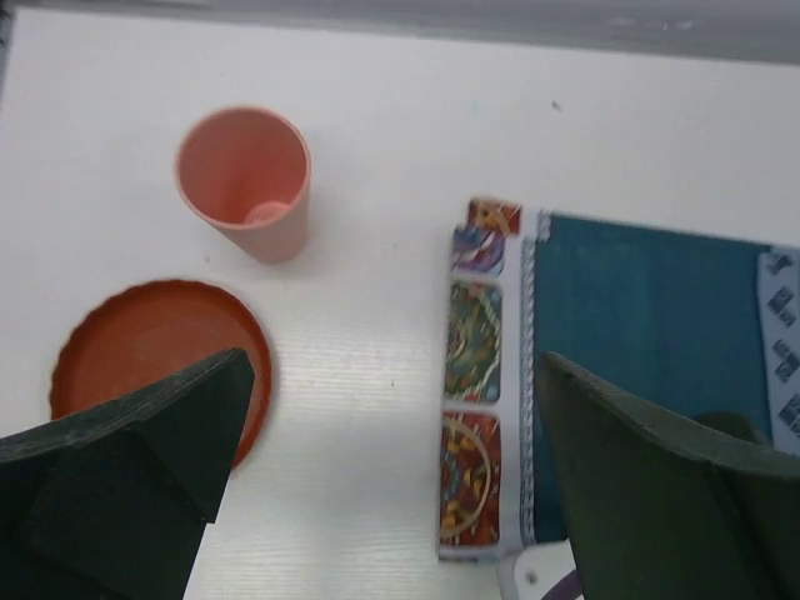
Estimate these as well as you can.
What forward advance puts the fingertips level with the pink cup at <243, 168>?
23.7 centimeters from the fingertips.
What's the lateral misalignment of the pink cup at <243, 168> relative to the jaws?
Just about 12.4 centimeters left.
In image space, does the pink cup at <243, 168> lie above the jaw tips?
Yes.
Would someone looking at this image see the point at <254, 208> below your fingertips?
No.
